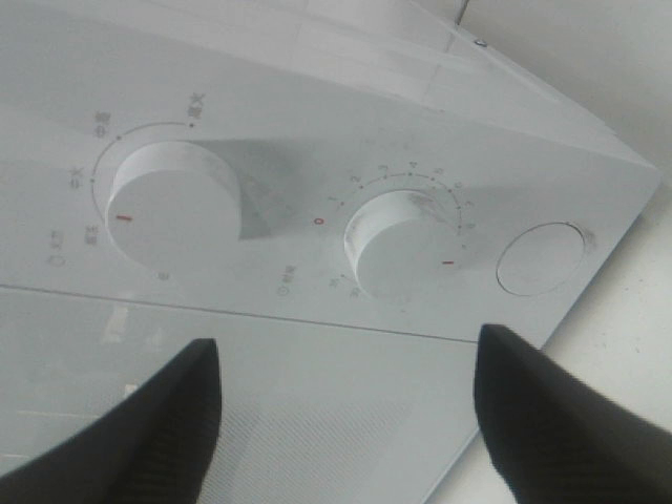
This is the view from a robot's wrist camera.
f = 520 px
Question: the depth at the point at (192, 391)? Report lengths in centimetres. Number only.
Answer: 11.2

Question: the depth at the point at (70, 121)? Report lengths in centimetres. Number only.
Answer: 14.7

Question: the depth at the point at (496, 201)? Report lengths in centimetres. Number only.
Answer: 18.5

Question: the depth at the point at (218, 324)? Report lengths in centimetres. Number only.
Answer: 20.1

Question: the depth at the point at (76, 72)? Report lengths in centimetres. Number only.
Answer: 14.0

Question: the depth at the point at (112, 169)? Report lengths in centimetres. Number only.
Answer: 15.7

